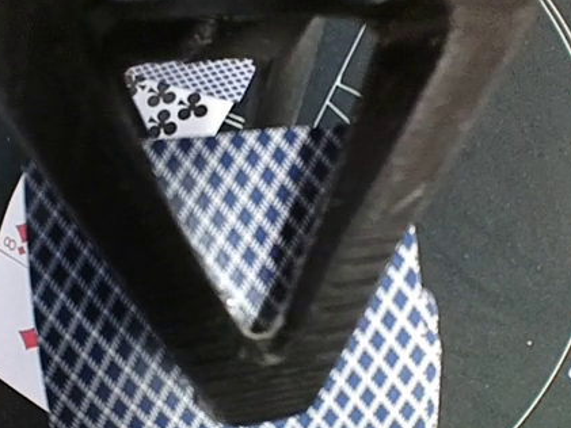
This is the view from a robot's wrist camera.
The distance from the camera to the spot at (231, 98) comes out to 20.2 cm.
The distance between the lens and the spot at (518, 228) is 18.4 cm.
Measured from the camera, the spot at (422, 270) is 18.6 cm away.
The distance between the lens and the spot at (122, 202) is 4.3 cm.
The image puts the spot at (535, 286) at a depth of 18.0 cm.
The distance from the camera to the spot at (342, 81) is 20.1 cm.
